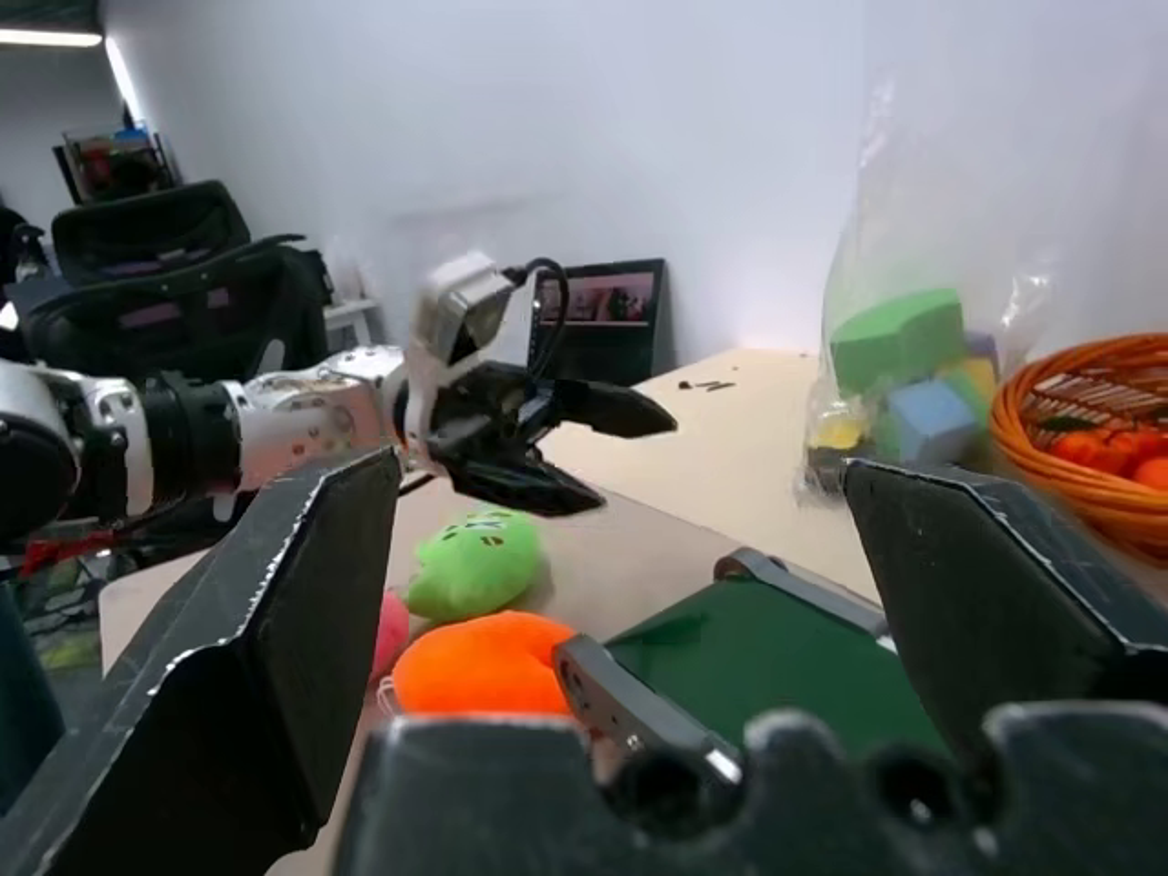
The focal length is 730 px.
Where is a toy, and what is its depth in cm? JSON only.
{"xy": [480, 564], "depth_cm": 45.6}
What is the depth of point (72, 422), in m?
0.32
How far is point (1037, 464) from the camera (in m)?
0.42
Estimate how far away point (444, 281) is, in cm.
32.7
